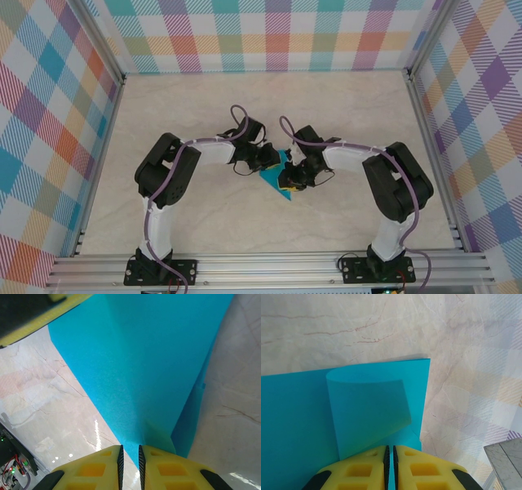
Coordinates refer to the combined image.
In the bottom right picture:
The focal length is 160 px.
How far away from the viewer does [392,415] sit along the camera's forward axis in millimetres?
85

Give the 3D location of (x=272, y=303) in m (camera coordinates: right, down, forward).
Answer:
(-0.031, -0.024, 0.042)

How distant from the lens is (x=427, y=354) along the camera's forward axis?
0.095 m

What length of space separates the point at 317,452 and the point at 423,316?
81 millimetres

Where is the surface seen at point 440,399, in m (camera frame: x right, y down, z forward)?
(0.040, 0.005, 0.122)

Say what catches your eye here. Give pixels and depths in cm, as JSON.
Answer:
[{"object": "sheet", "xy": [294, 429], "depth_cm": 5.4}]

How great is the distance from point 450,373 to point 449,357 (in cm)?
1.3

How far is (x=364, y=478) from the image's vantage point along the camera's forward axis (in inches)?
2.27

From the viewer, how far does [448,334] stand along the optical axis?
4.11 inches

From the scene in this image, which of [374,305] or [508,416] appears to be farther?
[508,416]

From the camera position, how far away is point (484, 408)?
0.715ft

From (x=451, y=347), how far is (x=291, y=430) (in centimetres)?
10.7

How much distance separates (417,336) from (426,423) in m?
0.063

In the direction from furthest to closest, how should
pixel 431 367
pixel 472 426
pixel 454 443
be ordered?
1. pixel 472 426
2. pixel 454 443
3. pixel 431 367

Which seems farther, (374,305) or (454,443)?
(454,443)

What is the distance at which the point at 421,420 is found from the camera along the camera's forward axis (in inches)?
4.24

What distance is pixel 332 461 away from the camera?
68 mm

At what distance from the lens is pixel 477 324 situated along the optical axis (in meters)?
0.129
